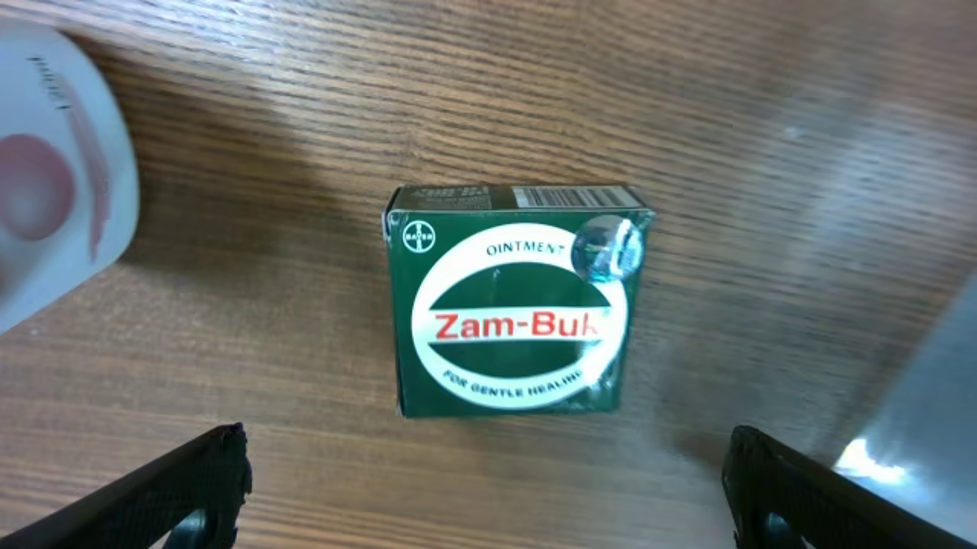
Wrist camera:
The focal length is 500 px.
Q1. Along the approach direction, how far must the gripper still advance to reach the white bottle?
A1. 0.040 metres

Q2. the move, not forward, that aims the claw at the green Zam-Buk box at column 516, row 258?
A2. 0.007 metres right / 0.022 metres up

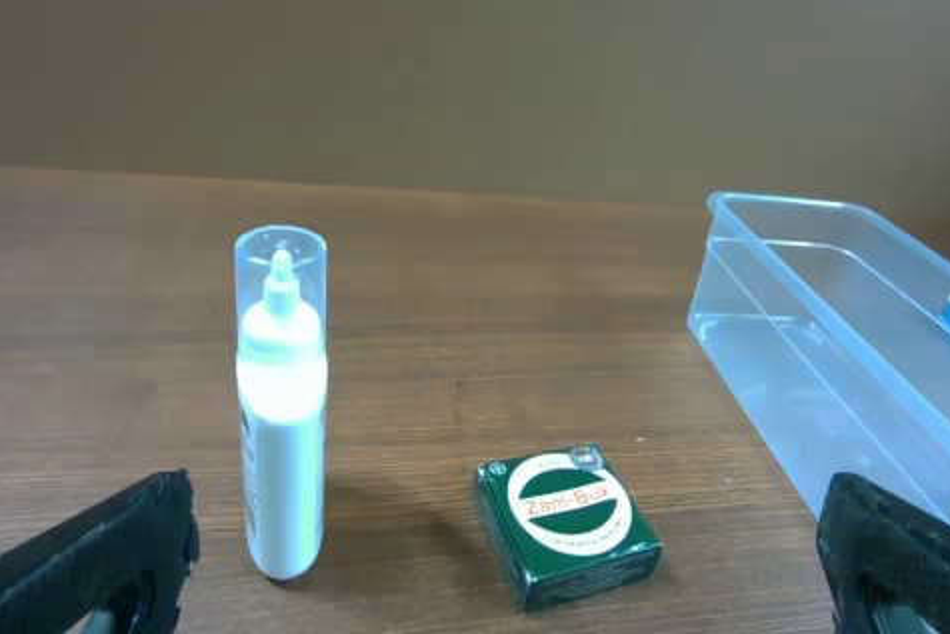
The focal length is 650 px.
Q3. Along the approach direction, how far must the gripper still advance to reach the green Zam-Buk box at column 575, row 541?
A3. 0.123 metres

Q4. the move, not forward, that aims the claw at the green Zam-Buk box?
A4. 0.027 metres right / 0.146 metres down

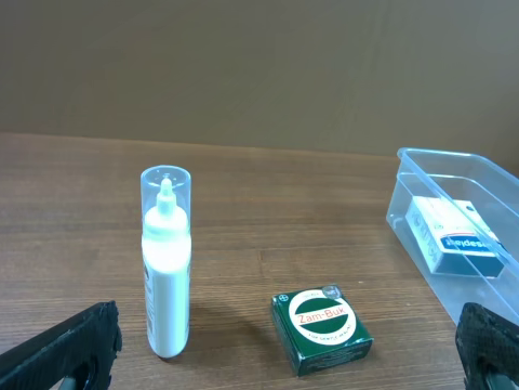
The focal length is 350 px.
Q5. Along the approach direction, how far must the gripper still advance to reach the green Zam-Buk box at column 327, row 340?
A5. 0.121 metres

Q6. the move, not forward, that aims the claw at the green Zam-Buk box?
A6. 0.028 metres right / 0.144 metres down

